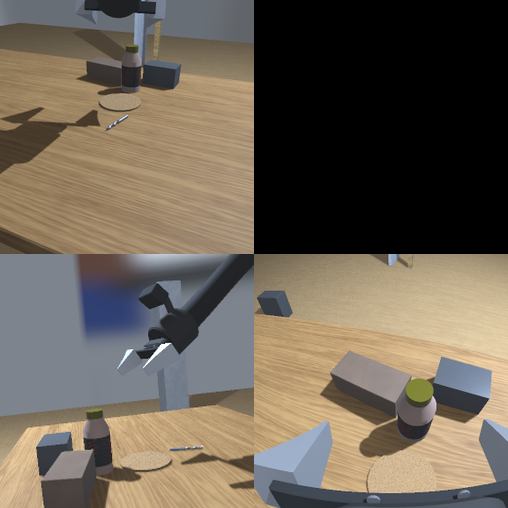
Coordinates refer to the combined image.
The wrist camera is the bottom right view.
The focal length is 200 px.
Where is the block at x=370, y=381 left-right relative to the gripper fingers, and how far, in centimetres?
4.2 to the left
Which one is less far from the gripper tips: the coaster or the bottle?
bottle
